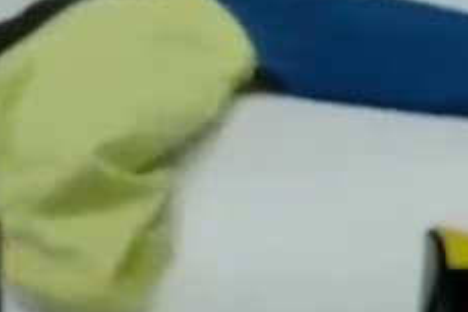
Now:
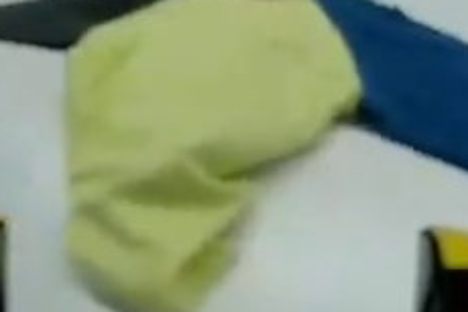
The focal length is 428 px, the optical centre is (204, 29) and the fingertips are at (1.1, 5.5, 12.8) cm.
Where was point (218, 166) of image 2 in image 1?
[131, 160]
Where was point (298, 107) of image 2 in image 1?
[197, 87]
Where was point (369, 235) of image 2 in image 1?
[300, 194]
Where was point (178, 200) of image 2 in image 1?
[101, 203]
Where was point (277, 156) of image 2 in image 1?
[187, 138]
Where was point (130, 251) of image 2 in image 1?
[64, 265]
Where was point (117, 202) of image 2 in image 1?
[41, 221]
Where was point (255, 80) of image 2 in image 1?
[151, 72]
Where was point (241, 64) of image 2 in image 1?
[135, 60]
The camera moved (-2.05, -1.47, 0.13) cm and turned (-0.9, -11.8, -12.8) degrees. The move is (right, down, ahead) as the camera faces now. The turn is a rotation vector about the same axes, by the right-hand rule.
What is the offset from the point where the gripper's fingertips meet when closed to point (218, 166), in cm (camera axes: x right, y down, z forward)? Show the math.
Match in image 1: (131, 160)
Lens distortion: too large to triangulate
Estimated depth ≈ 26.8 cm
Right of the camera ≈ 0.9 cm
Down from the camera ≈ 8.8 cm
Offset = (right, down, depth) − fingertips = (0.9, 8.8, 26.8) − (1.1, 5.5, 12.8) = (-0.2, 3.3, 14.0) cm
Would the fingertips close on that exact spot? no
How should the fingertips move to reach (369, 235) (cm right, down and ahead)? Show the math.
Match in image 1: (300, 194)
Lens distortion: too large to triangulate
Estimated depth ≈ 22.8 cm
Right of the camera ≈ 10.1 cm
Down from the camera ≈ 12.6 cm
Offset = (right, down, depth) − fingertips = (10.1, 12.6, 22.8) − (1.1, 5.5, 12.8) = (9.0, 7.1, 10.0) cm
Would the fingertips close on that exact spot? no
